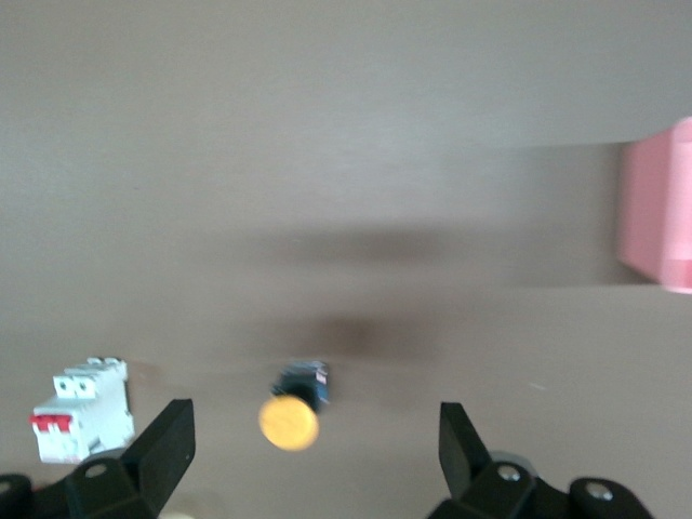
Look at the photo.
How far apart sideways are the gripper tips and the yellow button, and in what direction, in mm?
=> Left: 29 millimetres.
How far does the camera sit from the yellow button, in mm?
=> 287 millimetres.
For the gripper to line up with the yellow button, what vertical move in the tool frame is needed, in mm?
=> Down: 67 millimetres.
